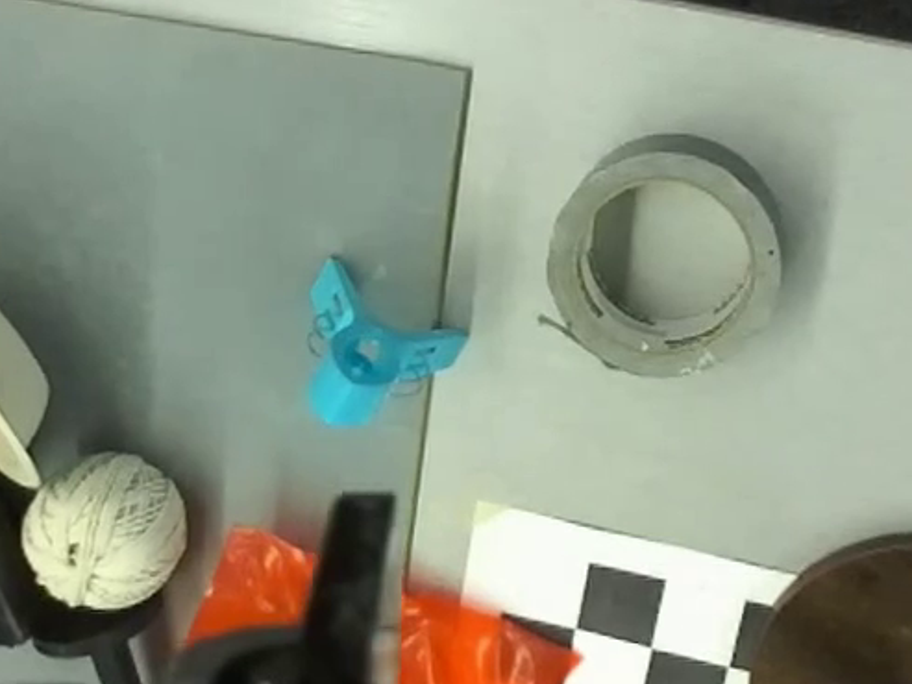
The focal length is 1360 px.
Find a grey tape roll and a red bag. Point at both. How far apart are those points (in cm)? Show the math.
Grey tape roll: pixel (642, 346), depth ≈ 61.9 cm
Red bag: pixel (485, 670), depth ≈ 72.0 cm
Gap across the image ≈ 18.5 cm
Depth gap = 72.0 - 61.9 = 10.1 cm
Total distance = √(gap across the image² + depth gap²) = √(18.5² + 10.1²) = 21.1 cm
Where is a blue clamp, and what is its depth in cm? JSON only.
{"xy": [380, 355], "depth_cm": 63.2}
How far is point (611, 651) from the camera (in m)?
0.71
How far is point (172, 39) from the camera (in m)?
0.68
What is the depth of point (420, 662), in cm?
72.1
